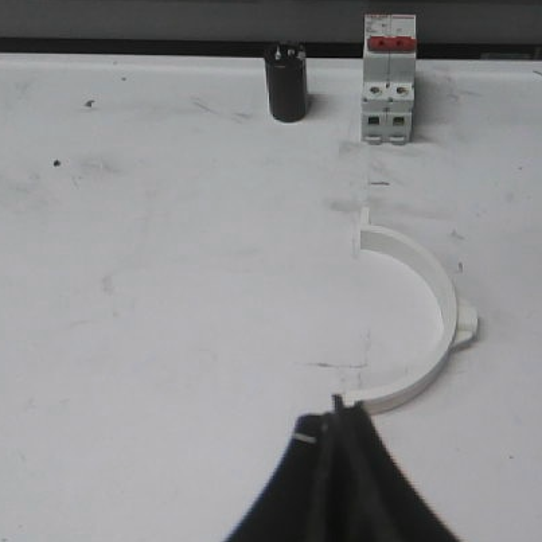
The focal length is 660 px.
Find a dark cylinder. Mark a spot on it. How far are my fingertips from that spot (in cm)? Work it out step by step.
Where the fingertips would meet: at (340, 463), depth ≈ 11.7 cm
Dark cylinder: at (284, 58), depth ≈ 46.0 cm
Forward = object depth - fingertip depth = 46.0 - 11.7 = 34.3 cm
Right of the fingertips ≈ -3.0 cm
Down from the fingertips ≈ -18.6 cm
Straight-line distance = √(forward² + right² + down²) = √(34.3² + (-3.0)² + (-18.6)²) = 39.1 cm
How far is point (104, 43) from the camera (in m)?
0.554
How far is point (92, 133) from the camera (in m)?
0.497
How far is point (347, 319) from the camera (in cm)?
40.2
